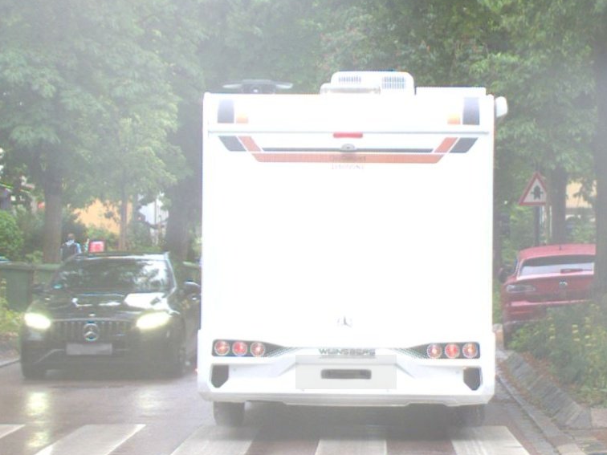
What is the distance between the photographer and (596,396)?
23538 millimetres

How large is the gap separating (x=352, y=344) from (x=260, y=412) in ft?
2.75

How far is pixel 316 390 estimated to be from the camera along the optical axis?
20.2 m

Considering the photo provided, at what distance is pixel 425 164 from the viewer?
20306 millimetres

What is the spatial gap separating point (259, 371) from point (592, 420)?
3.22 meters

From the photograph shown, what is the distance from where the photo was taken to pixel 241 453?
2010cm

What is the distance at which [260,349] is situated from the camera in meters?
20.2

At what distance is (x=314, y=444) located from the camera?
66.6ft

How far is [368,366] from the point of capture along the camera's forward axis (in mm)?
20224

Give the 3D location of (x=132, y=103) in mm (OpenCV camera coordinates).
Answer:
(-3314, -2380, 53557)

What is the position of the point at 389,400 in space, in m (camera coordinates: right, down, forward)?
(0.64, 1.27, 20.28)

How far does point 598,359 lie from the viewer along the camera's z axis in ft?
79.6

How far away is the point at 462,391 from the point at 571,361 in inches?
392

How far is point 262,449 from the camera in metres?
20.0

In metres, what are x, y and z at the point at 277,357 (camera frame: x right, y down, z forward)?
(-0.19, 0.95, 20.24)
